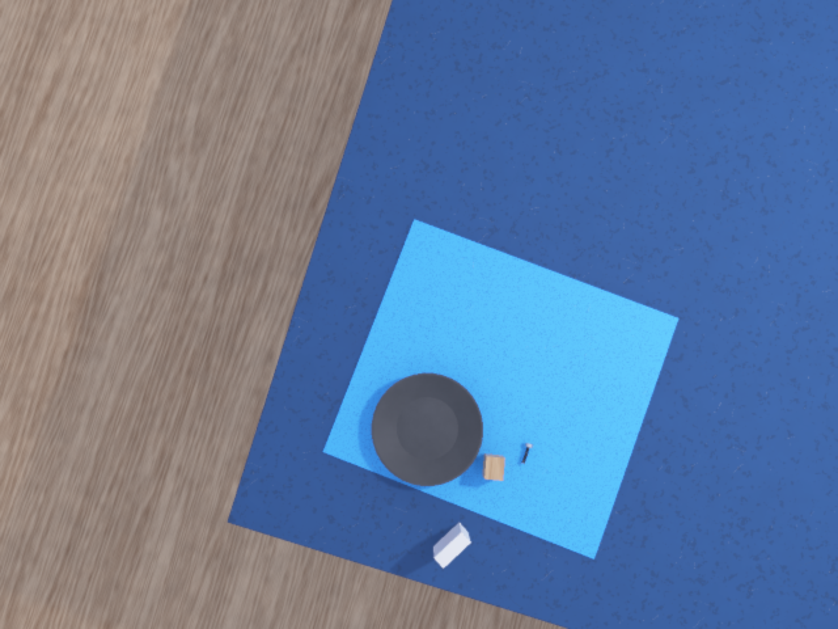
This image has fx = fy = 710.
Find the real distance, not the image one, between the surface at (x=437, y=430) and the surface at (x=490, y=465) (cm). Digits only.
9

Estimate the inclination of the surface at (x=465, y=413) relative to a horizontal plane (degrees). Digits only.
31

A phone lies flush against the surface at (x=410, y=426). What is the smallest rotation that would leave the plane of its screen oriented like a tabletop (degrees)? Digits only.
0

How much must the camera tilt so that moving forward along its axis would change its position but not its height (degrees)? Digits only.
84

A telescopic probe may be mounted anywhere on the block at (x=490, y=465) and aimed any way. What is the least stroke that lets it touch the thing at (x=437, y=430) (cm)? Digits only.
1

